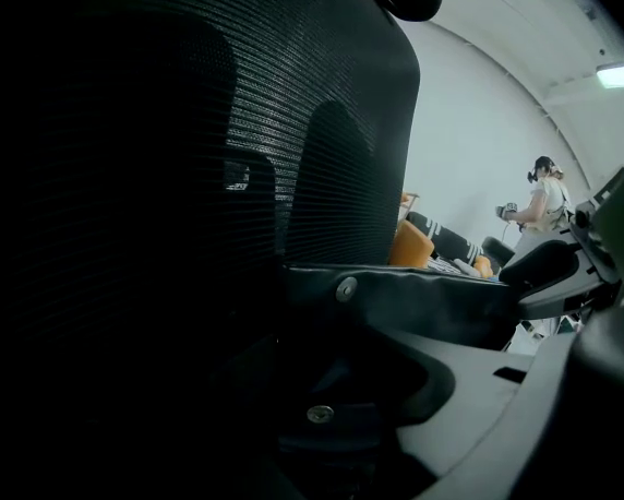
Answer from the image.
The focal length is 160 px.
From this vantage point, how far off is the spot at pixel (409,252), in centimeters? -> 130 centimeters
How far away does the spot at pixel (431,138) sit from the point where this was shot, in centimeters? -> 128 centimeters
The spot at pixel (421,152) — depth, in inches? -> 54 inches
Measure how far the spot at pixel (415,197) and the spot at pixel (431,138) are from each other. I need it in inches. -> 30 inches
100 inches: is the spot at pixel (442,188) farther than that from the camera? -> no
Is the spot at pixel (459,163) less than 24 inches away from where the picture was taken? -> no
